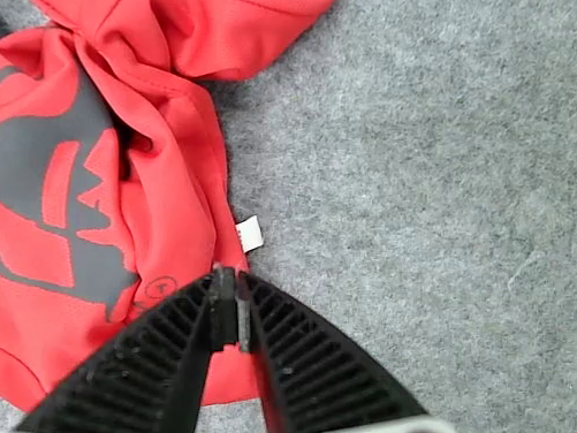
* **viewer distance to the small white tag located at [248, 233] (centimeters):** 22.4
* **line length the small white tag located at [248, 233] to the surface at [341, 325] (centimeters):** 6.2
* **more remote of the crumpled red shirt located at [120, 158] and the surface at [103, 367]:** crumpled red shirt located at [120, 158]
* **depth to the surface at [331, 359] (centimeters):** 9.8
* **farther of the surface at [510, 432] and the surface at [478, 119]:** surface at [510, 432]
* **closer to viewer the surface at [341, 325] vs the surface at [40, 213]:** surface at [40, 213]
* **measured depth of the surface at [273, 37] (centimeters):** 18.5
